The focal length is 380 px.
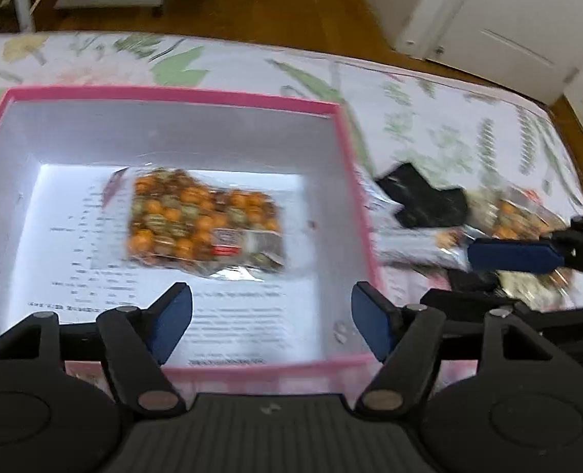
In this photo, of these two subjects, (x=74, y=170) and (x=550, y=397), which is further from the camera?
(x=74, y=170)

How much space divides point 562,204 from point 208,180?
21.02 inches

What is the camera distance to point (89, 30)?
0.957m

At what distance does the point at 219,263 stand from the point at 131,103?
15.0 centimetres

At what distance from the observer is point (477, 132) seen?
0.510 metres

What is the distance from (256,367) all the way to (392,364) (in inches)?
5.41

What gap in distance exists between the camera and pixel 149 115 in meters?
0.289

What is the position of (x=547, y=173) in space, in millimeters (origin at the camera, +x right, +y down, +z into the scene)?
(424, -92, 520)

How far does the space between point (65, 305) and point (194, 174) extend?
17.5cm

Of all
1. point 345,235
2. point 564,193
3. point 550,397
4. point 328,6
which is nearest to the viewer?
point 550,397

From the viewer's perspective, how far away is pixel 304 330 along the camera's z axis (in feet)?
1.074

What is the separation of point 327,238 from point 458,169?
24.4 centimetres

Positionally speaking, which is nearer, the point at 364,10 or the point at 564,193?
the point at 564,193

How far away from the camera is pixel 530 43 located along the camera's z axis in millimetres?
1228

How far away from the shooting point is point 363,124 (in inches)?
17.79

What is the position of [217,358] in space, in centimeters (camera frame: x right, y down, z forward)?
(-5.9, 10.0, 29.7)

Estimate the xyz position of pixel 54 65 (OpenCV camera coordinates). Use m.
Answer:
(-0.296, -0.209, 0.374)

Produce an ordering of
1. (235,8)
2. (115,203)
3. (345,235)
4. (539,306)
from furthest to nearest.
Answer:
1. (235,8)
2. (539,306)
3. (115,203)
4. (345,235)

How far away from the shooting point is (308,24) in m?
1.255

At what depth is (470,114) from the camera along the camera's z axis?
52.7 cm

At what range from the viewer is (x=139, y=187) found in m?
0.312

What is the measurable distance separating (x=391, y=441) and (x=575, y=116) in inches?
80.16

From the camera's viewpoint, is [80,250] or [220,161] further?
[220,161]
